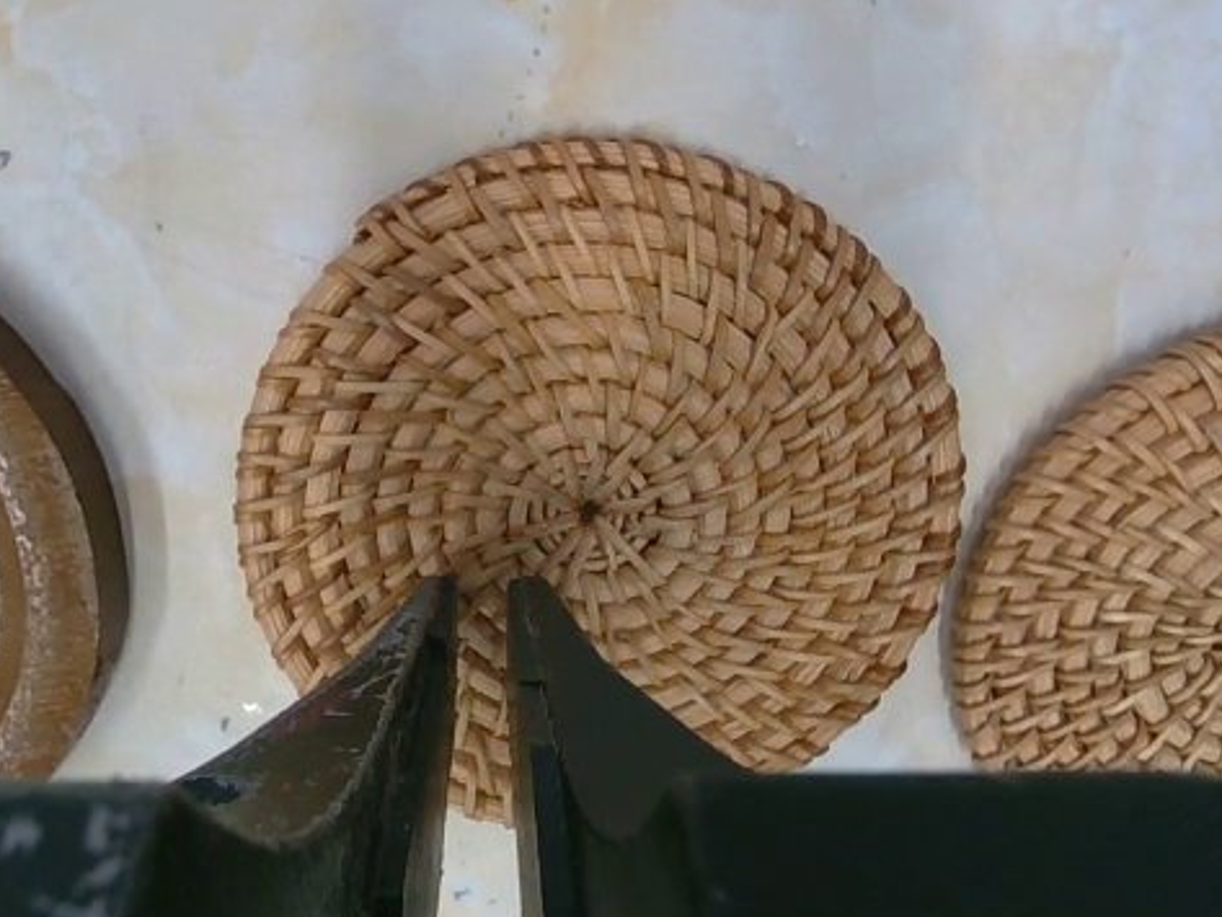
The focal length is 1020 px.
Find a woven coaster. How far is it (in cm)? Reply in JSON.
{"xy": [605, 368], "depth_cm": 14.1}
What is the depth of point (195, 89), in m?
0.138
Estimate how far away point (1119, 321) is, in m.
0.149
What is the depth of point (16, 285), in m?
0.144
